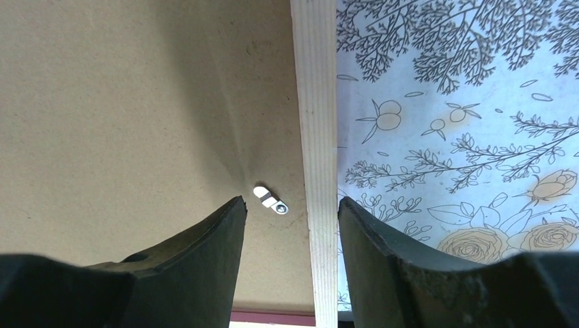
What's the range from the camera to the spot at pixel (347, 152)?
5.9 in
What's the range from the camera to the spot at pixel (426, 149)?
5.7 in
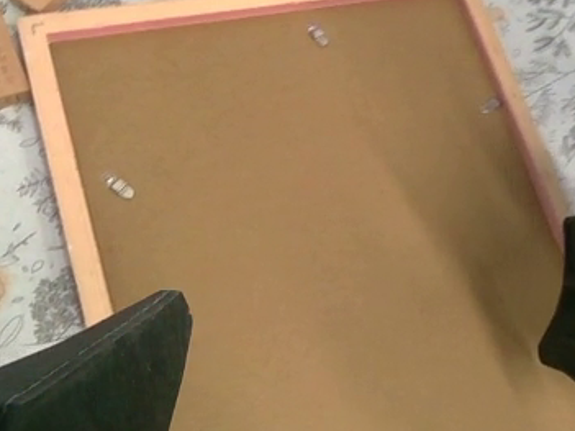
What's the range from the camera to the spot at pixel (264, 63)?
20.1 in
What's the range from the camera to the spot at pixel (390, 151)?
19.7 in
